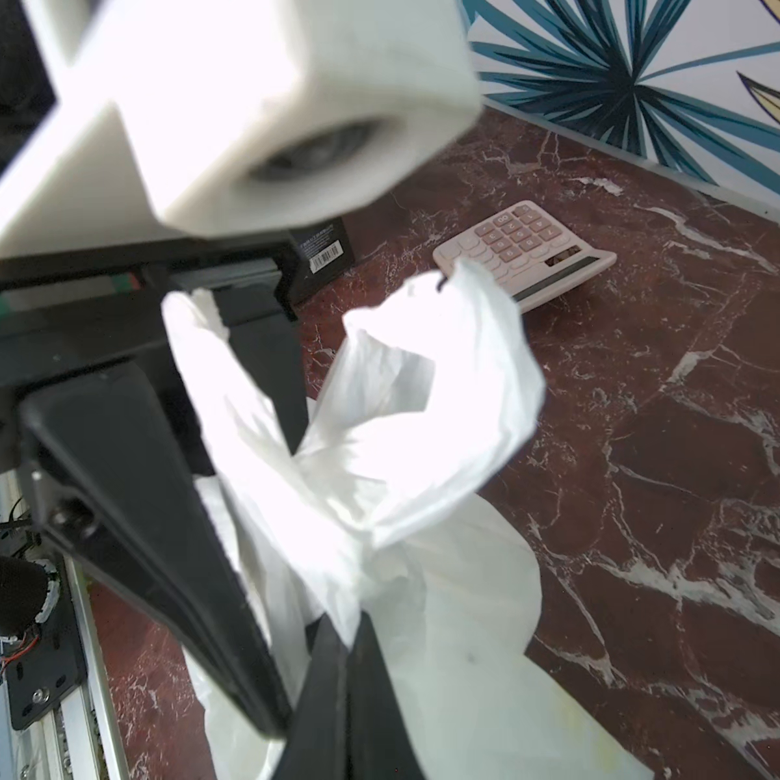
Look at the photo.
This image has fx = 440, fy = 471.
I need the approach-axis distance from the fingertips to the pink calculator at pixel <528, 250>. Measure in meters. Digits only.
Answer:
0.385
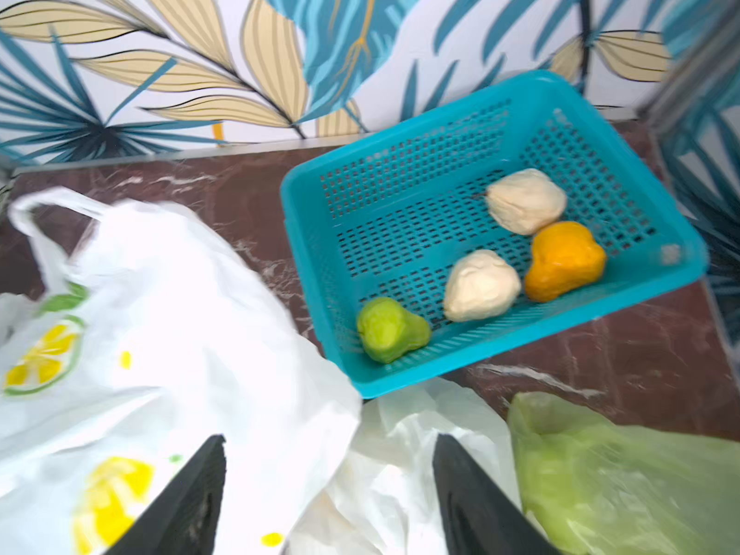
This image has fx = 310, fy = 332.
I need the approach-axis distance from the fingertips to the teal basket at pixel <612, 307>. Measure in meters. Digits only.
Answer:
0.173
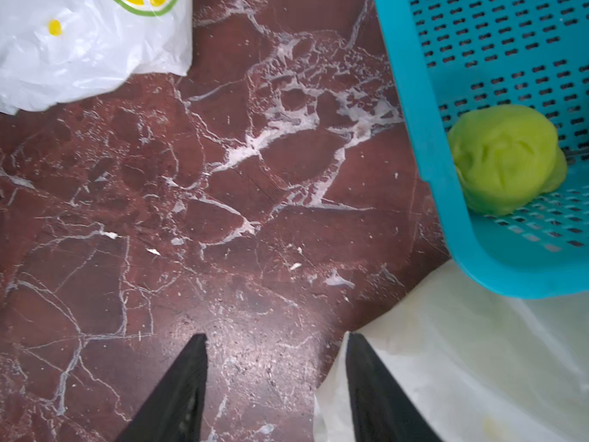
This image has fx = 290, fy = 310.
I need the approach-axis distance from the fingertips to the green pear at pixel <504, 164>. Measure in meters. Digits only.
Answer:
0.105
